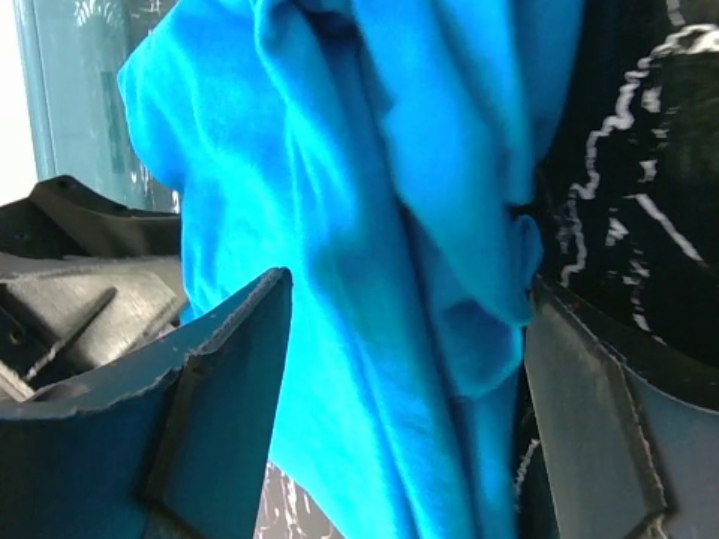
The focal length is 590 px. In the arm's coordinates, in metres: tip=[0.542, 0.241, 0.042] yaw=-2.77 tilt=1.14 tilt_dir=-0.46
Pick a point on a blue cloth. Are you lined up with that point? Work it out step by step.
Blue cloth: pixel (346, 104)
Spot straight below the gripper: (403, 280)
Gap right in the picture ~ 0.002 m
Gap up in the picture ~ 0.044 m
Picture right, in the arm's axes = (cos(yaw), sin(yaw)) = (cos(-2.77), sin(-2.77)) = (-0.932, -0.363)
Picture up, in the arm's axes = (-sin(yaw), cos(yaw)) = (0.363, -0.932)
Move = gap right * picture right + gap up * picture up = 0.002 * (-0.932, -0.363) + 0.044 * (0.363, -0.932) = (0.014, -0.042) m
Goal = tip + move = (0.542, 0.241) + (0.014, -0.042) = (0.556, 0.199) m
Length of the move = sqrt(0.014**2 + (-0.042)**2) = 0.044 m
Lined up (within 0.02 m)? 0.044 >= 0.02, so no
